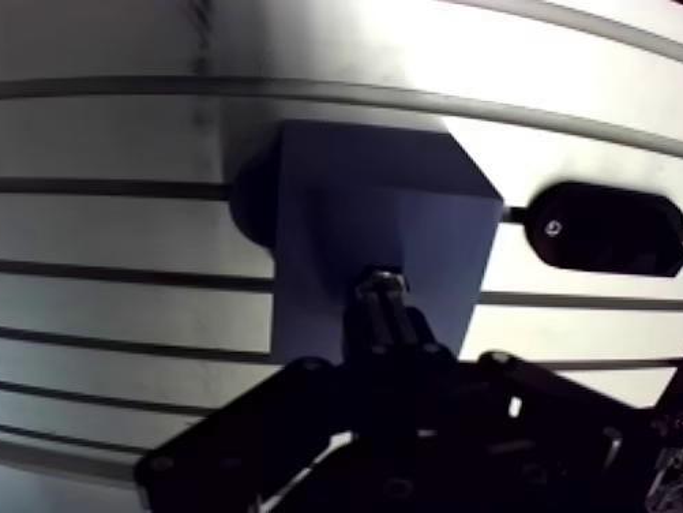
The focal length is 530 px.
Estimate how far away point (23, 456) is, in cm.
34.9
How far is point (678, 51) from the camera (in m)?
0.193
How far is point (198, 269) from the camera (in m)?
0.260
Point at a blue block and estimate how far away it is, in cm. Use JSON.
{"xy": [390, 203], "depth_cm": 16.2}
